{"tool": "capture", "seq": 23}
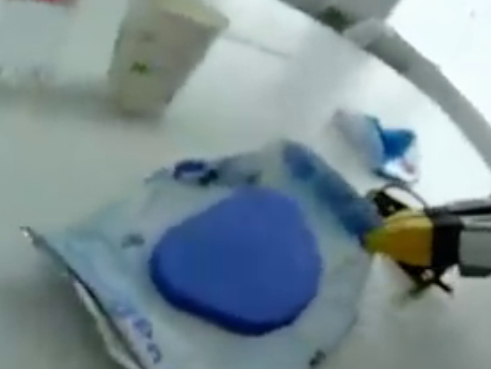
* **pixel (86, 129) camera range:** 8 in
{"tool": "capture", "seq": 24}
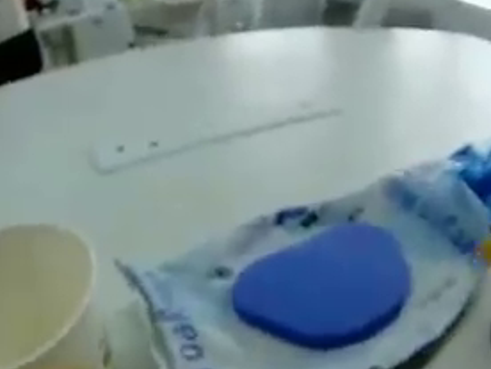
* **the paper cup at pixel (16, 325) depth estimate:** 5 in
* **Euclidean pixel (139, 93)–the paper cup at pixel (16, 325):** 18 in
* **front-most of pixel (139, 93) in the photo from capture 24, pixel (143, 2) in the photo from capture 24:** pixel (139, 93) in the photo from capture 24
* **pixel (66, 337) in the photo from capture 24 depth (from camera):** 4 in
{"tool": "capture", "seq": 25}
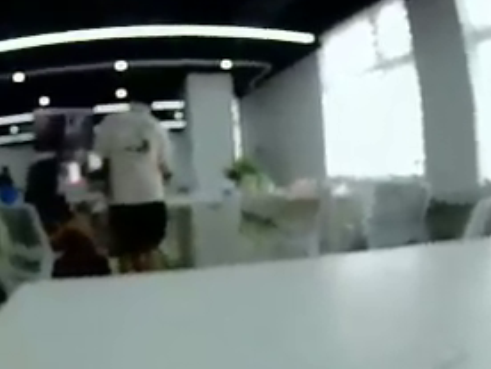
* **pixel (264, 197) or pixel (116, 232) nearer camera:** pixel (116, 232)
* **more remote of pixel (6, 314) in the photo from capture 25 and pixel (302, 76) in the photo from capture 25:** pixel (302, 76) in the photo from capture 25
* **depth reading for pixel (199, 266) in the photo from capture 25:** 117 in
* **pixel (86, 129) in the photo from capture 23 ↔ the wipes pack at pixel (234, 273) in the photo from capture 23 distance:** 5 in
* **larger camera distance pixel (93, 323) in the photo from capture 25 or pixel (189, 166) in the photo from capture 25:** pixel (189, 166) in the photo from capture 25
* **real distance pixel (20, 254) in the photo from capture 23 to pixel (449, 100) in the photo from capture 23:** 106 in
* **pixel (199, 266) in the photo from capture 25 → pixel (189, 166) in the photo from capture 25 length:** 99 in
